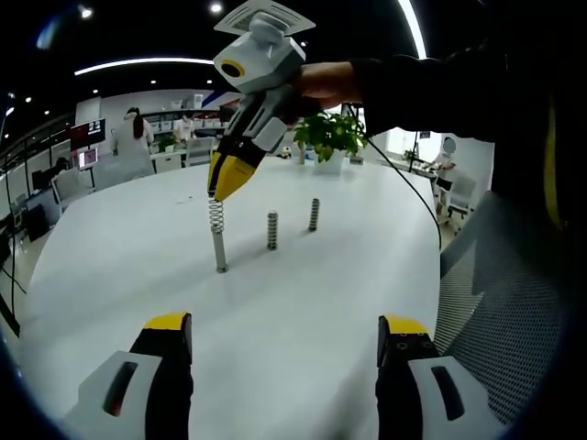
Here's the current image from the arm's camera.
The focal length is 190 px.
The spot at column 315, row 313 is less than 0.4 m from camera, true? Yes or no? yes
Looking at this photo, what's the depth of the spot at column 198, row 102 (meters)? 4.255 m
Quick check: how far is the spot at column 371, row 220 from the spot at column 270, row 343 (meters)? 0.359 m
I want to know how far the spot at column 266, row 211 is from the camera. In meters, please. 0.429 m
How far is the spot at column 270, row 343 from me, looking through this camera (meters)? 0.151 m
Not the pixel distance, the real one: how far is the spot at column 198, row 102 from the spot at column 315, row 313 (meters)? 6.047 m
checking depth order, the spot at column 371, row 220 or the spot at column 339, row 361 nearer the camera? the spot at column 339, row 361
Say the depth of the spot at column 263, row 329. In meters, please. 0.165 m
